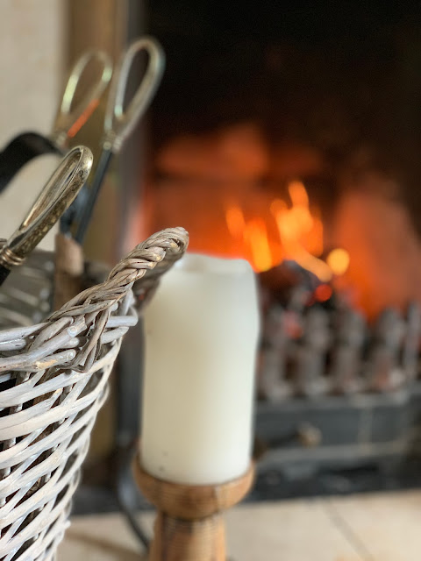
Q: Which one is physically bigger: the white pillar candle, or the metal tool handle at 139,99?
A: The white pillar candle is physically larger.
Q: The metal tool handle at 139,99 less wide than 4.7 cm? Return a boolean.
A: true
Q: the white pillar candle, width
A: It's about 7.5 cm across.
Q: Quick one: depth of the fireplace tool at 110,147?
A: It's 66.5 cm away.
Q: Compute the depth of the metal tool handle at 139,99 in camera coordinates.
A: Close to 66.8 cm.
